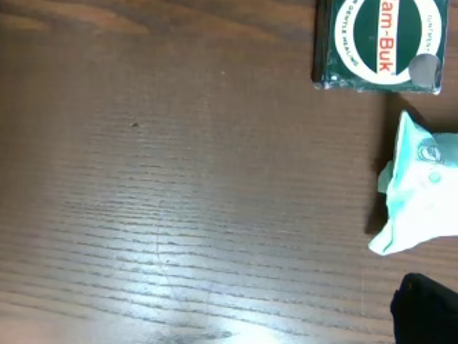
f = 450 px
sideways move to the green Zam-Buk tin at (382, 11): Right by 4.3 inches.
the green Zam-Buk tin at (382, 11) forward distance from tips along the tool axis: 6.6 inches.
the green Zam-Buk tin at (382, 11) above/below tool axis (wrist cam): Up by 1.2 inches.
